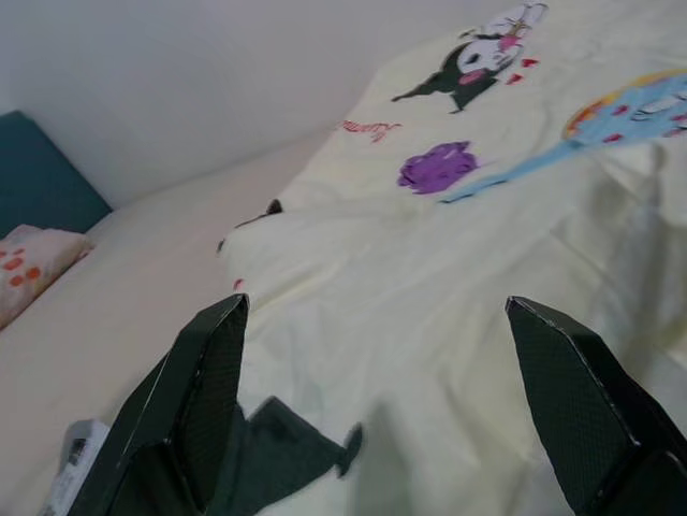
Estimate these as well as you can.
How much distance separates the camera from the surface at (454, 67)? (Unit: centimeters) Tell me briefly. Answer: The camera sees the surface at (454, 67) at a depth of 70.7 centimeters.
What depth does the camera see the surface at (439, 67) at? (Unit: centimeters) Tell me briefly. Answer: The surface at (439, 67) has a depth from the camera of 73.9 centimeters.
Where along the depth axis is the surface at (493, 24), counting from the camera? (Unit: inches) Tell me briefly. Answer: The distance from the camera to the surface at (493, 24) is 28.9 inches.
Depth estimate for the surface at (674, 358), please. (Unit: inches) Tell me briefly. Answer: The distance from the camera to the surface at (674, 358) is 7.6 inches.
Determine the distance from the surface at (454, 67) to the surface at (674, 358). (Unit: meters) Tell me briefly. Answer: Straight-line distance, the surface at (454, 67) to the surface at (674, 358): 0.621 meters.
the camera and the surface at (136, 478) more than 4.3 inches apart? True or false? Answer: false
